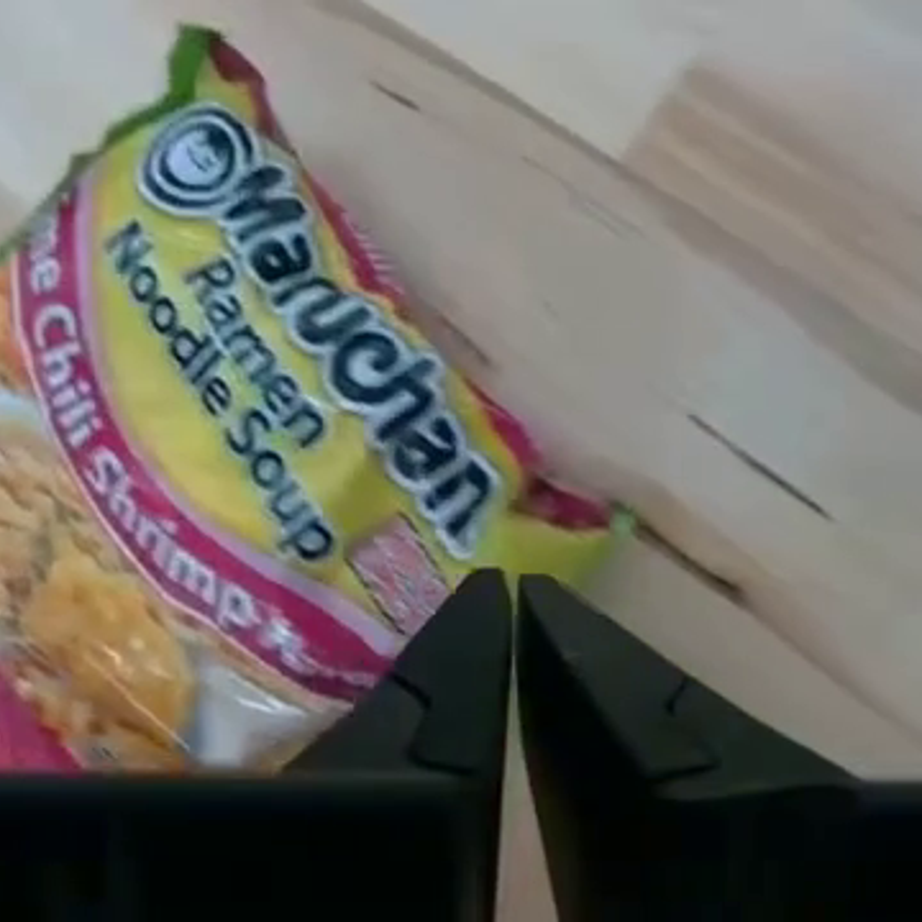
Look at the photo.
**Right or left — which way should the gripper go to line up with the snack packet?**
Left

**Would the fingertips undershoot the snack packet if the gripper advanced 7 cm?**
No

